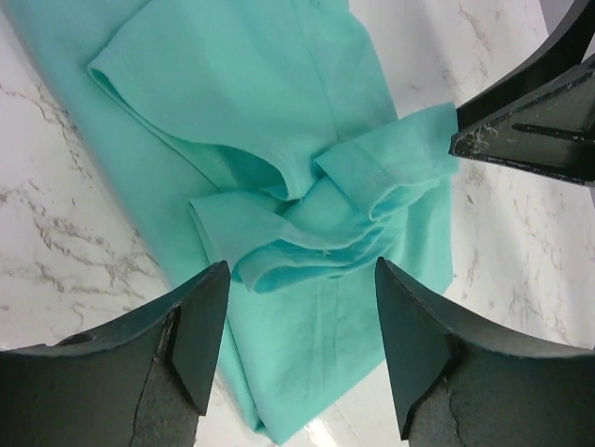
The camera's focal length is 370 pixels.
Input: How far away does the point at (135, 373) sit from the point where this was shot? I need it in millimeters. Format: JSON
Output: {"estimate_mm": 70}
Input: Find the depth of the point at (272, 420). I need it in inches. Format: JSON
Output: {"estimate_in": 9.2}
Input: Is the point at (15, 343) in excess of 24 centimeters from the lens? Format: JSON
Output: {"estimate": false}
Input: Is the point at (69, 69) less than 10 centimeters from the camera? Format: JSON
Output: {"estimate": false}
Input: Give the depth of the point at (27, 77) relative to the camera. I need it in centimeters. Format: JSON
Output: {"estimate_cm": 17.9}
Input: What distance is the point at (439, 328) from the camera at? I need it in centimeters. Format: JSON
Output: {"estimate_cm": 8.1}
